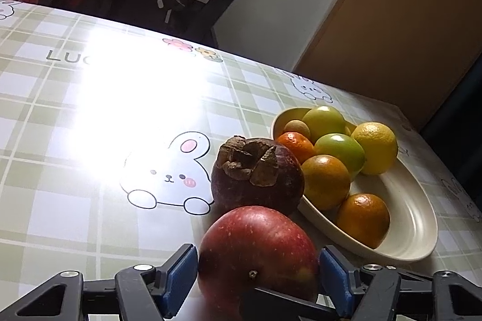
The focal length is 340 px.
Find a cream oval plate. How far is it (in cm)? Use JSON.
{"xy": [412, 225], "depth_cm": 32.0}
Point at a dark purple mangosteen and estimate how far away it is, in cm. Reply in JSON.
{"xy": [257, 173], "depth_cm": 19.6}
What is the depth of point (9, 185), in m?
0.162
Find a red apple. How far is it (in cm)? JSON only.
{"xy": [259, 256], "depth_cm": 13.8}
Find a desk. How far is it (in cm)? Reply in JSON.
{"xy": [16, 157], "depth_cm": 17.7}
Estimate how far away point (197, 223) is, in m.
0.214
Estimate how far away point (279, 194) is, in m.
0.202
